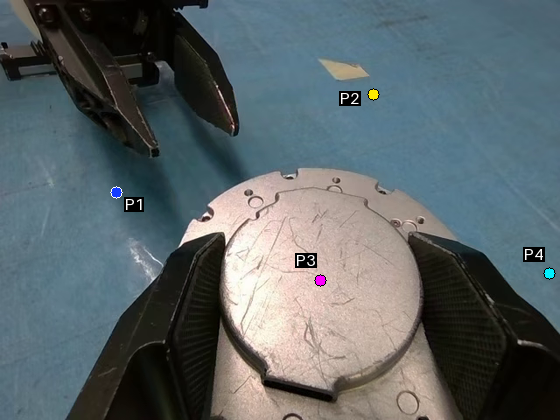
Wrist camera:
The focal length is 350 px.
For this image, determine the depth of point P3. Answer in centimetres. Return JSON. {"result_cm": 9.0}
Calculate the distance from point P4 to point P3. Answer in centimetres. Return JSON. {"result_cm": 12.8}
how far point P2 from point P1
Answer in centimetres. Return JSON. {"result_cm": 16.8}
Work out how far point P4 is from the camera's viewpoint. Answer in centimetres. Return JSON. {"result_cm": 15.2}
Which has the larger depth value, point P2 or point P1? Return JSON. {"result": "point P2"}
